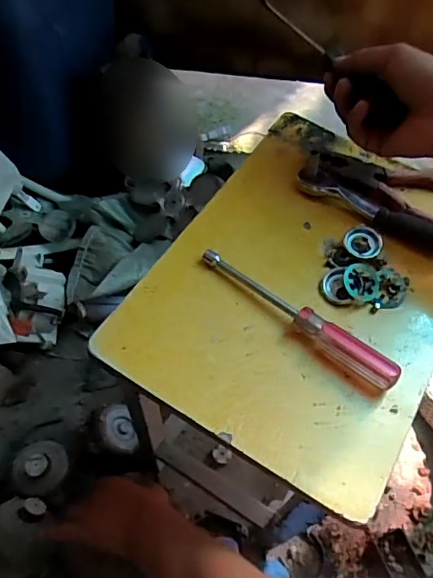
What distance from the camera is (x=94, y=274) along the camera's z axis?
2.756 feet

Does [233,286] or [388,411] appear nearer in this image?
[388,411]

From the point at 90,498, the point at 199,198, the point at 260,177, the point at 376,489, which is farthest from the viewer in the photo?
the point at 199,198

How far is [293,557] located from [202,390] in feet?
1.50

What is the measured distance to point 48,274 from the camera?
2.591 feet

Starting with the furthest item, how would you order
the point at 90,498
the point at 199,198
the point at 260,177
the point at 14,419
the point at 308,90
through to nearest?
the point at 308,90
the point at 199,198
the point at 14,419
the point at 90,498
the point at 260,177

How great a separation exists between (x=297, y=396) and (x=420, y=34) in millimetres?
860

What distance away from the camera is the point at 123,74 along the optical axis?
0.81 m

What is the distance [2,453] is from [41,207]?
407mm

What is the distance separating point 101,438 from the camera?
0.68 m

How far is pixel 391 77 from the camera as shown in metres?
0.38

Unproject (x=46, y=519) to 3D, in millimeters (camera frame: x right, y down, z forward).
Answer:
(-220, 298, 625)

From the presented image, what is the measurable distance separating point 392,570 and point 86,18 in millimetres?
918

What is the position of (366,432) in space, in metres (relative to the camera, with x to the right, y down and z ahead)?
(0.106, 0.101, 0.344)

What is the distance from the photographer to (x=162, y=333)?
0.38 meters

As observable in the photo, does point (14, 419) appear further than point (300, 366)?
Yes

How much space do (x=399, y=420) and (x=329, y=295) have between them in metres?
0.11

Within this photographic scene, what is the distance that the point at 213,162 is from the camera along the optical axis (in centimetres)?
93.7

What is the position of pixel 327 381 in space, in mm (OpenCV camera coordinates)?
(83, 70, 365)

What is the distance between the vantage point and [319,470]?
0.33 m

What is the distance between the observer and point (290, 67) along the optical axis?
1.01m

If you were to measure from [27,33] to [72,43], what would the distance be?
0.07 metres

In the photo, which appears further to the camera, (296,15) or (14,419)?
(296,15)
